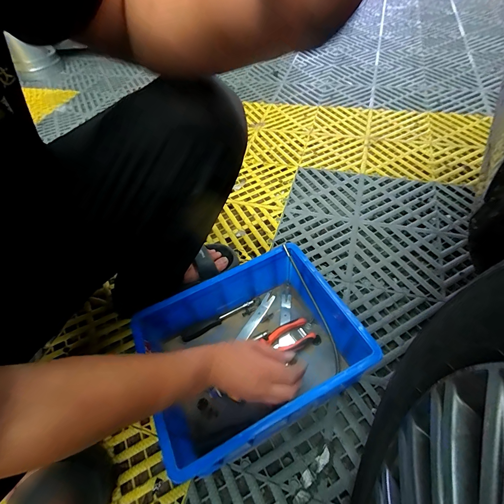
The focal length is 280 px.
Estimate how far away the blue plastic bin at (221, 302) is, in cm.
50.9
